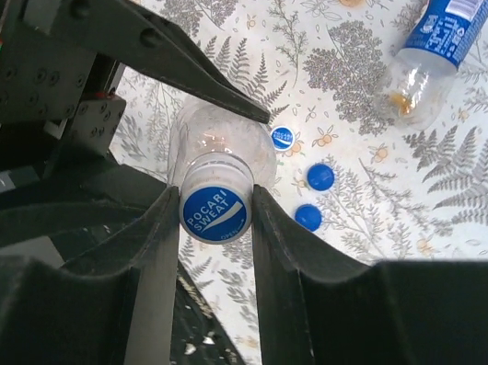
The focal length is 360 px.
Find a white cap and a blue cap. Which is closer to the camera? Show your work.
White cap: pixel (217, 186), depth ~ 13.5 cm
Blue cap: pixel (319, 176), depth ~ 40.3 cm
Compare the depths: 13.5 < 40.3
Answer: white cap
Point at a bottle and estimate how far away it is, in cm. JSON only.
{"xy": [222, 153], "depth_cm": 15.9}
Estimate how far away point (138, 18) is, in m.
0.14
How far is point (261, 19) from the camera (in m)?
0.43
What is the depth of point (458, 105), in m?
0.38
